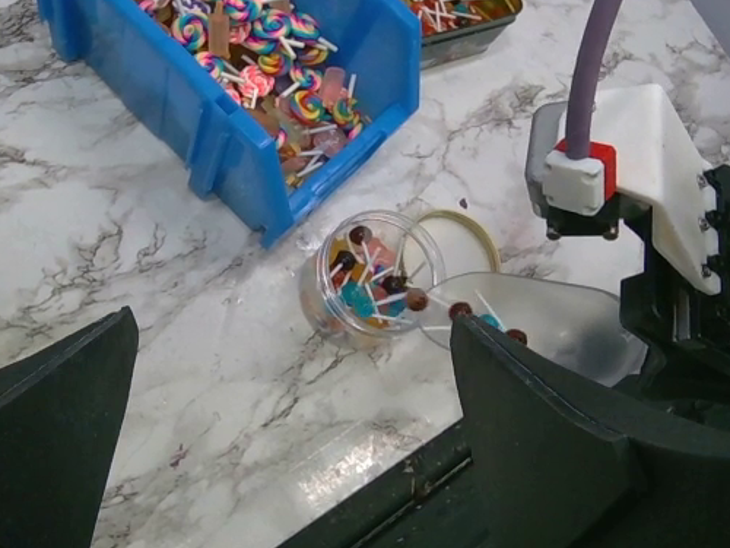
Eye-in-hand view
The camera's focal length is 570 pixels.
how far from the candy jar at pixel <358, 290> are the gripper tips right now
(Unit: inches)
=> roughly 8.9 inches
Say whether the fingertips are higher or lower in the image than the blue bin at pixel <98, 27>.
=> lower
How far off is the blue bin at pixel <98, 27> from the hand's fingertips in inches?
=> roughly 11.0 inches
